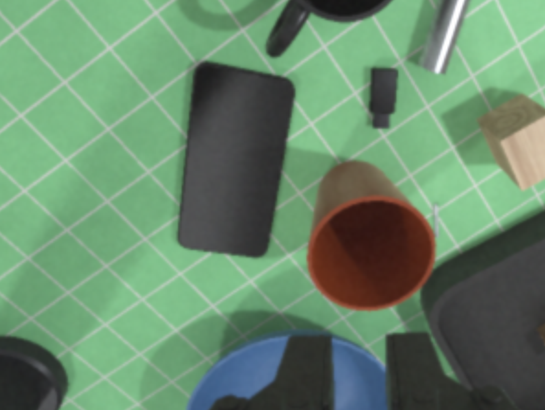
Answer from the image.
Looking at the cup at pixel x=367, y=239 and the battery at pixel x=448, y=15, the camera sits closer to the battery.
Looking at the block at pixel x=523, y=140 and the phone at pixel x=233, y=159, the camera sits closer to the block.
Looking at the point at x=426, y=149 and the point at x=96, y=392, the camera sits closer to the point at x=426, y=149.
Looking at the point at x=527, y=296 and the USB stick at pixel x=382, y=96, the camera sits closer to the USB stick at pixel x=382, y=96.
